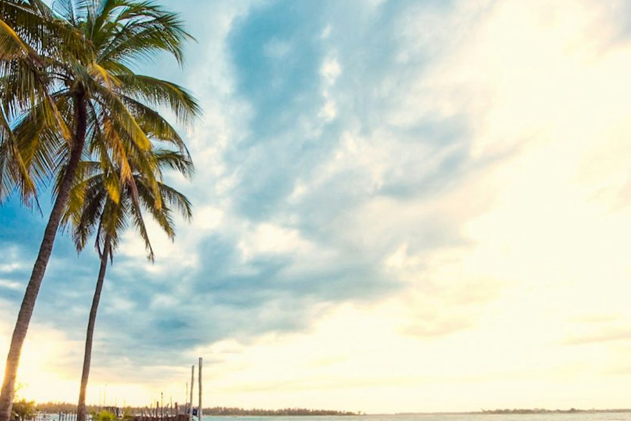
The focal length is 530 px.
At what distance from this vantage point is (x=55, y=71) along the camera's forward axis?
31.4 feet

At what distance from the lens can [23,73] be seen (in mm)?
6885

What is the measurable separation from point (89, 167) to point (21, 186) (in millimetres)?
3476

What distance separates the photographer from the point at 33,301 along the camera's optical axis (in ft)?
28.4

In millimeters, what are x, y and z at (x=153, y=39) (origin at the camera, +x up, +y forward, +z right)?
(3588, 10817, -3480)

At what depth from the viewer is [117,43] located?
10861 mm

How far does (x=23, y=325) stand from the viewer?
28.1 feet

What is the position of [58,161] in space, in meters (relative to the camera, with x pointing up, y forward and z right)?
(1.08, 10.62, -5.63)

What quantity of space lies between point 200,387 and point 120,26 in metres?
11.0

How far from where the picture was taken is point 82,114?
10.1m

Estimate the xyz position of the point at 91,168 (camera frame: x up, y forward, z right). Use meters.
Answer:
(1.11, 12.96, -5.91)

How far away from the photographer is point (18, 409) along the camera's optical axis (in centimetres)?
3343

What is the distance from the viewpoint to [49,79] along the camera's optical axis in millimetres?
8804

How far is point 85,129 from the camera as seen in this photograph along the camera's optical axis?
10.3 m

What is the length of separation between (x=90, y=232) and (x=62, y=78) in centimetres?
625

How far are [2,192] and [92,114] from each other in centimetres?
247
